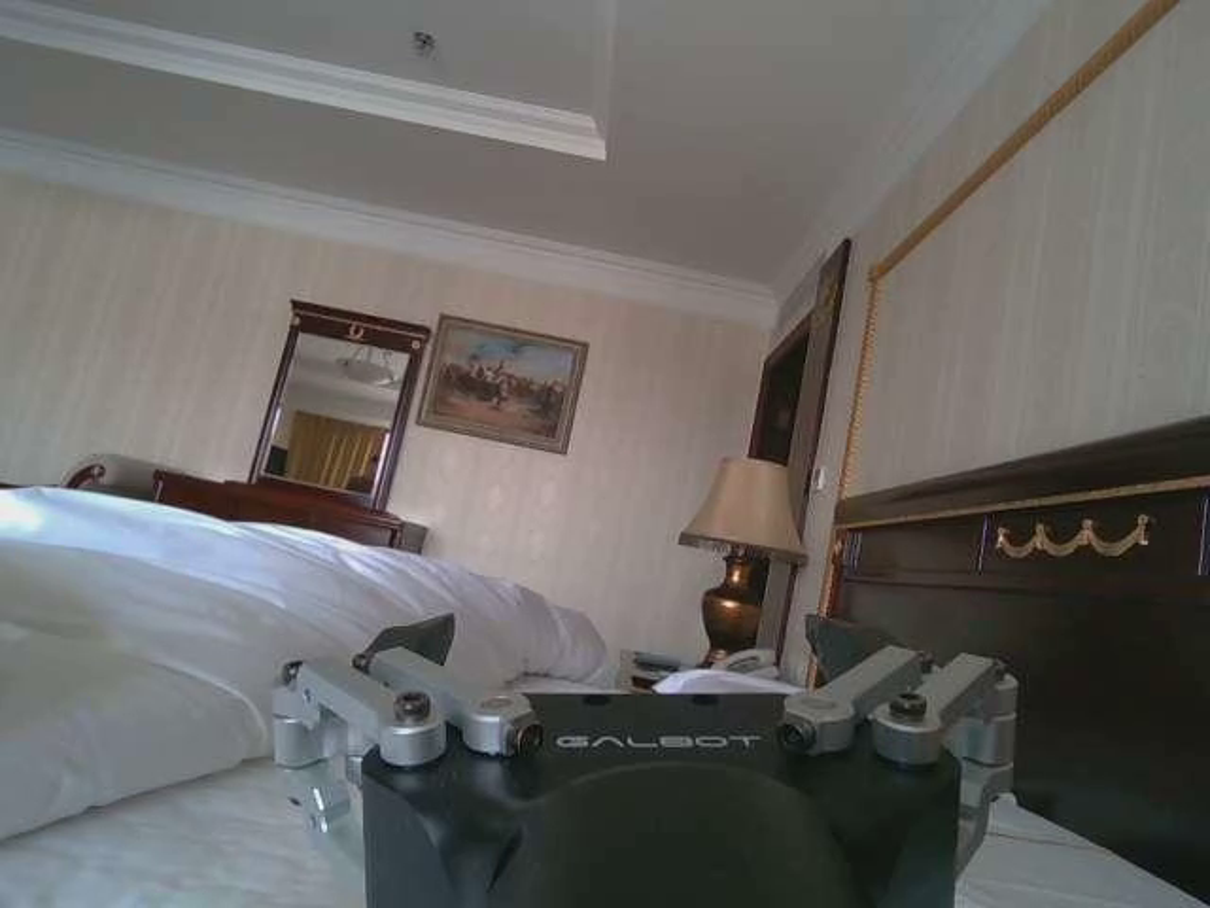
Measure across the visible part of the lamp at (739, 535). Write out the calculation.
True size ≈ 56.3 cm
Opposite edges: (724, 458), (758, 625)
Apparent size = √((758 − 724)² + (625 − 458)²) = 170 px
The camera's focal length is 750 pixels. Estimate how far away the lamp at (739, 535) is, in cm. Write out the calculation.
Depth = focal length × true size ÷ apparent size = 750 × 56.3 ÷ 170 = 248.4 cm
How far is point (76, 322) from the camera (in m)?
3.820
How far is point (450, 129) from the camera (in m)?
3.007
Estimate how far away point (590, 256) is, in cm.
391.9
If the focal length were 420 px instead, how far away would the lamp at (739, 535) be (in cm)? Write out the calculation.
Depth = focal length × true size ÷ apparent size = 420 × 56.3 ÷ 170 = 139.1 cm
